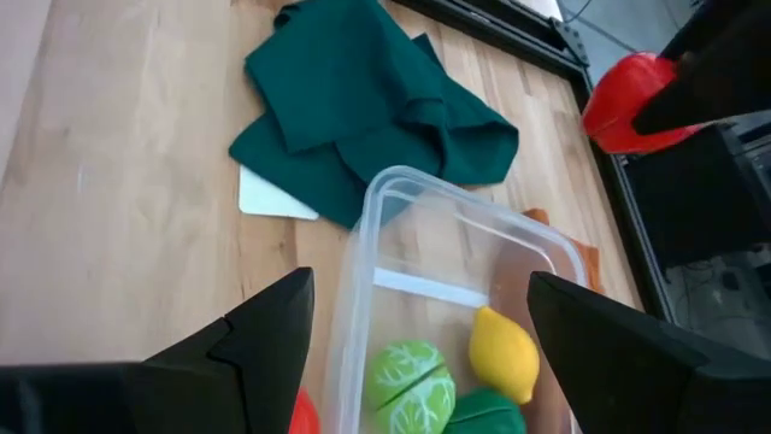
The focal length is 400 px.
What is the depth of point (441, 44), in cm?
39.8
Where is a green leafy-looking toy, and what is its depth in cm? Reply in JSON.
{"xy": [407, 383], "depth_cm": 19.9}
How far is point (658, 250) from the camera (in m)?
2.13
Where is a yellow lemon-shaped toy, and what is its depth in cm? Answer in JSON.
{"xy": [501, 347], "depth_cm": 24.7}
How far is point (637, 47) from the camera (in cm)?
336.1
